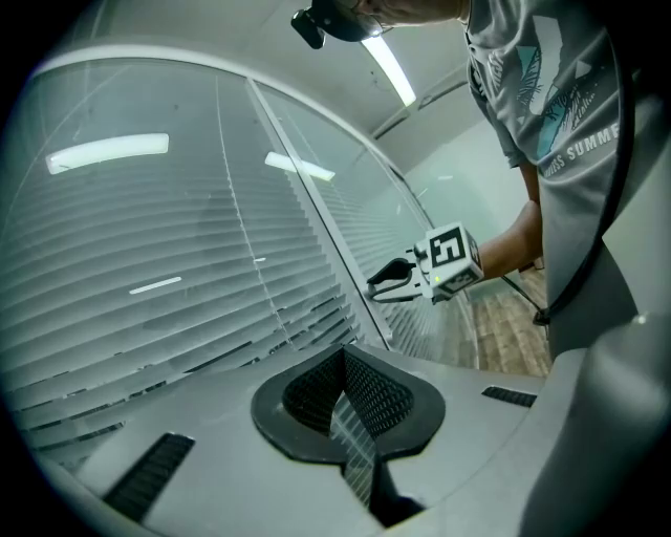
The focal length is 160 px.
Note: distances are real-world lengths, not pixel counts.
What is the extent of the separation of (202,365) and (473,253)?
447mm

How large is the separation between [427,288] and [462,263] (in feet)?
0.240

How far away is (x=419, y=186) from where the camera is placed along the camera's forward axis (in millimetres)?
2243

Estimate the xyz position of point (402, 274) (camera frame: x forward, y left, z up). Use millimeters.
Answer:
(328, -137, -12)

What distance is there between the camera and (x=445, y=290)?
0.223 m

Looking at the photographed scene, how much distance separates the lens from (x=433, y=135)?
1.819 meters

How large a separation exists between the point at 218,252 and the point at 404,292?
1.168 ft

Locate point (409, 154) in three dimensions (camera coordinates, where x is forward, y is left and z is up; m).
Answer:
(2.129, -1.149, 1.862)

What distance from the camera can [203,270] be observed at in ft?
0.746

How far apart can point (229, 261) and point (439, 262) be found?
365 millimetres

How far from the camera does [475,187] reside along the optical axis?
174.0cm

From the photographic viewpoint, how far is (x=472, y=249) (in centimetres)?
19.5

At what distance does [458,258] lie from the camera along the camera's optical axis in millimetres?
194

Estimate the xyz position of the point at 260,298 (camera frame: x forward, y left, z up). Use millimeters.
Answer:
(282, 150, -57)

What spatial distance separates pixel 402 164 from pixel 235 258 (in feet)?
9.563

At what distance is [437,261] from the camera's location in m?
0.221

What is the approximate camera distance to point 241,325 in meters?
0.242
